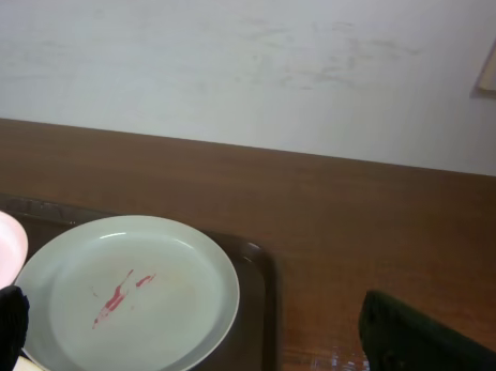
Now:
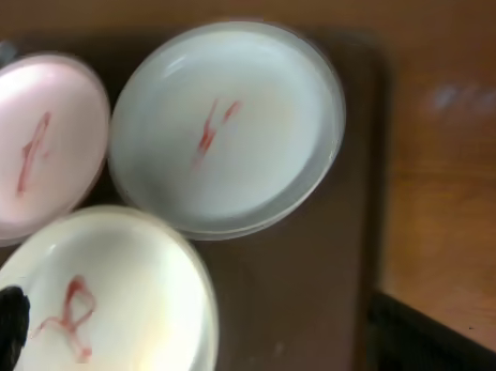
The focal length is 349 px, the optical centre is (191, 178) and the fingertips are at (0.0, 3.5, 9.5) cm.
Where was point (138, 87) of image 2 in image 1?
[60, 245]
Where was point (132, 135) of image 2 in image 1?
[38, 287]
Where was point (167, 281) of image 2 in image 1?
out of view
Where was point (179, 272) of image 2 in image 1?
out of view
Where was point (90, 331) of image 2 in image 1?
out of view
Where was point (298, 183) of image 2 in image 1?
[199, 350]
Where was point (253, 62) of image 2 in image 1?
[168, 249]
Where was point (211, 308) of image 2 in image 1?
out of view
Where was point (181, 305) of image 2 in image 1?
out of view
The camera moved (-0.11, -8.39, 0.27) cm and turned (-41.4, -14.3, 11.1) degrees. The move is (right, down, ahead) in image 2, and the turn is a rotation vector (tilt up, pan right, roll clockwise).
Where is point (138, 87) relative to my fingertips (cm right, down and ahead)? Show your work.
Same point in image 1: (60, 245)
Lens distortion: small
Without the rotation = (60, 245) rotated by (41.4, 14.3, -11.1) degrees = (136, -5)
Parallax in y = -5 − 87 = -92 px
Pixels from centre = -5 − 178 = -183 px
Depth = (focal length × move down − pixels from centre × move ahead) / parallax = (349 × (-8.39) − (-183) × 0.27) / (-92) = (-2928.11 − (-49.41)) / (-92) = -2878.7 / (-92) = 31.3 cm
Right of the camera = (x − centre x) × depth / focal length = (138 − 191) × 31.3 / 349 = -4.8 cm
Down from the camera = (y − centre y) × depth / focal length = (87 − 178) × 31.3 / 349 = -8.2 cm
From the fingertips = (right, down, depth) − fingertips = (-4.8, -8.2, 31.3) − (0.0, 3.5, 9.5) = (-4.8, -11.7, 21.8) cm
Between the fingers? no
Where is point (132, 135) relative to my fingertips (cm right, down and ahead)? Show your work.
Same point in image 1: (38, 287)
Lens distortion: small
Without the rotation = (38, 287) rotated by (41.4, 14.3, -11.1) degrees = (131, 43)
Parallax in y = 43 − 135 = -92 px
Pixels from centre = 43 − 178 = -135 px
Depth = (focal length × move down − pixels from centre × move ahead) / parallax = (349 × (-8.39) − (-135) × 0.27) / (-92) = (-2928.11 − (-36.45)) / (-92) = -2891.66 / (-92) = 31.4 cm
Right of the camera = (x − centre x) × depth / focal length = (132 − 191) × 31.4 / 349 = -5.3 cm
Down from the camera = (y − centre y) × depth / focal length = (135 − 178) × 31.4 / 349 = -3.9 cm
From the fingertips = (right, down, depth) − fingertips = (-5.3, -3.9, 31.4) − (0.0, 3.5, 9.5) = (-5.3, -7.4, 21.9) cm
Between the fingers? no
